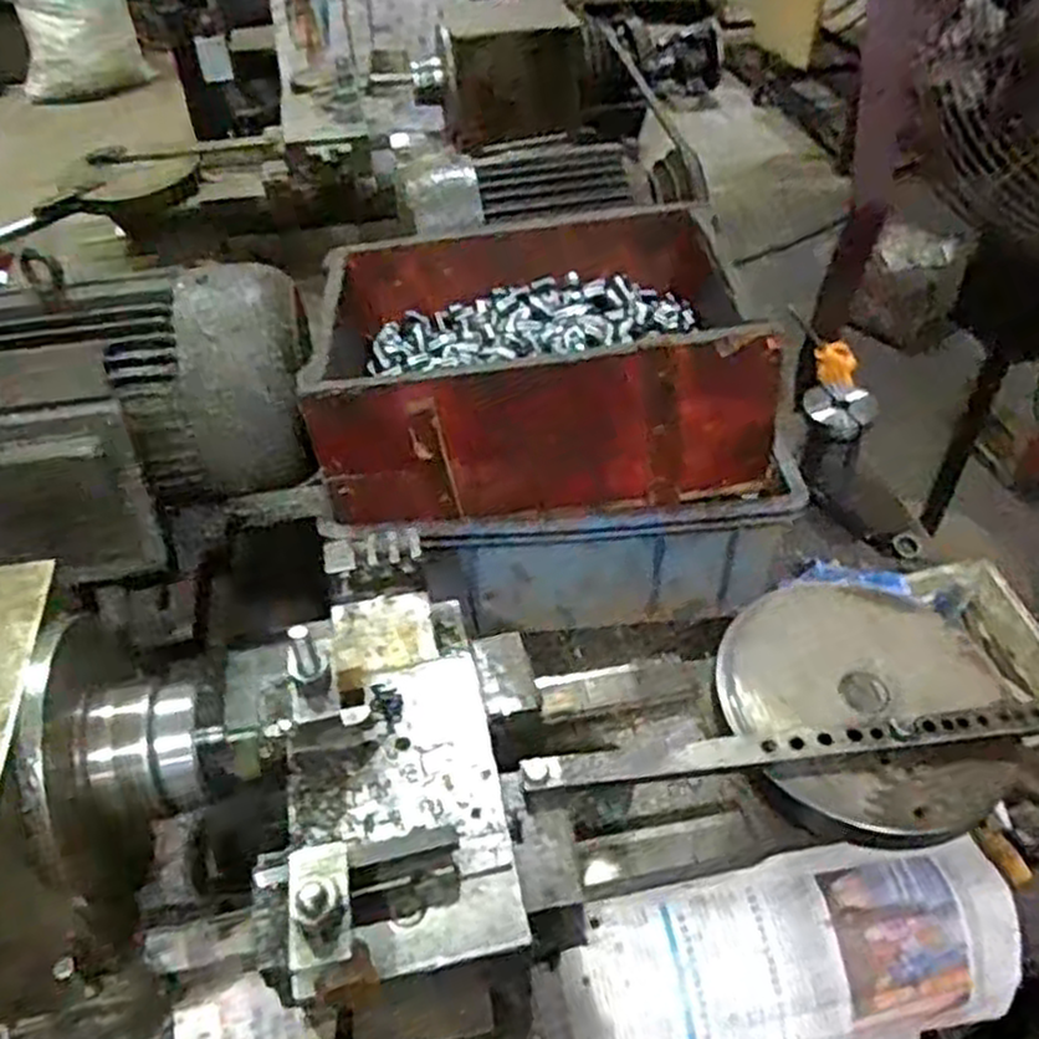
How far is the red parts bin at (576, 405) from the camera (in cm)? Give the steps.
Opposite edges: (299, 396), (781, 343)
Actual size ≈ 42.3 cm
Size in the image = √((781 − 299)² + (396 − 343)²) = 485 px
Focal length ≈ 880 px
Depth = focal length × actual size / size in the image = 880 × 42.3 / 485 = 76.8 cm
